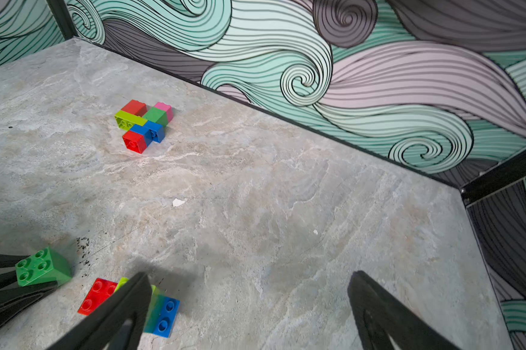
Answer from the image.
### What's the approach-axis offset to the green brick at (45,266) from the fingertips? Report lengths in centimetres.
10.1 centimetres.

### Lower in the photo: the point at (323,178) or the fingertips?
The fingertips are lower in the photo.

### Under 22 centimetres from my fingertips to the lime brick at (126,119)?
No

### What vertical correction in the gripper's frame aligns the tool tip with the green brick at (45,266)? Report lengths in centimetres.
It's 11.7 centimetres down in the gripper's frame.

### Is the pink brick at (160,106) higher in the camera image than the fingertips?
Yes.

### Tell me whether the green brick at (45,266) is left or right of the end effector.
The green brick at (45,266)? left.

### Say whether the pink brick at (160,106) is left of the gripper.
Yes

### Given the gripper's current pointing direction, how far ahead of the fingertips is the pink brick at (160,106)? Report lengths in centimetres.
39.6 centimetres.

